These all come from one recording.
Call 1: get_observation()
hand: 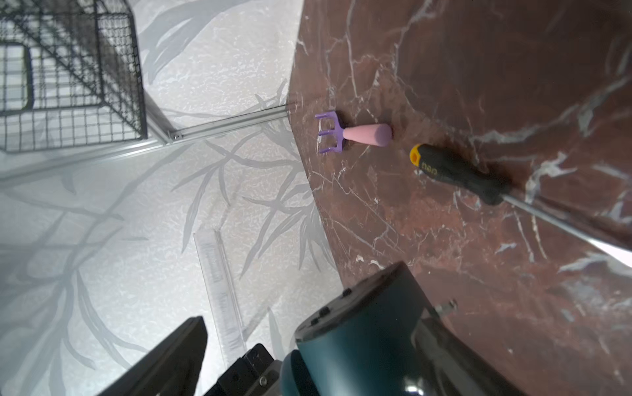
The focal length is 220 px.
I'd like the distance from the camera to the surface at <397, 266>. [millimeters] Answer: About 116 mm.
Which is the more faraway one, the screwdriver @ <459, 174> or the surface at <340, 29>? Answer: The surface at <340, 29>.
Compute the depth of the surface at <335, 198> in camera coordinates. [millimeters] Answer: About 540 mm.
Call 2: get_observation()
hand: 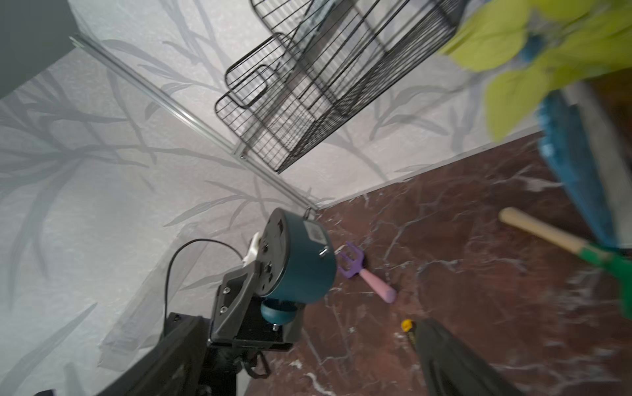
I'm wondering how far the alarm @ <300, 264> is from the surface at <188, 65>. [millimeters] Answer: About 668 mm.
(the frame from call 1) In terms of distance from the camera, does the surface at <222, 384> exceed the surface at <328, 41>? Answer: No.
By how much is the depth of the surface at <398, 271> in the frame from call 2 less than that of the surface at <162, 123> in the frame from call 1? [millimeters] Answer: 197 mm.
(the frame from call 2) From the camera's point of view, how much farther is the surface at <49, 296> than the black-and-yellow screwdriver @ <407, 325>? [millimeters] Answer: About 200 mm.
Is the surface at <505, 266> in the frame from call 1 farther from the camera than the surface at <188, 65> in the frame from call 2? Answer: No.
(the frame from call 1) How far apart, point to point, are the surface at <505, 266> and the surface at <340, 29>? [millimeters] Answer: About 337 mm.
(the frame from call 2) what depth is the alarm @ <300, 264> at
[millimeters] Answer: About 189 mm.
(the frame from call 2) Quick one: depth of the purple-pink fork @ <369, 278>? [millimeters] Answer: About 476 mm.
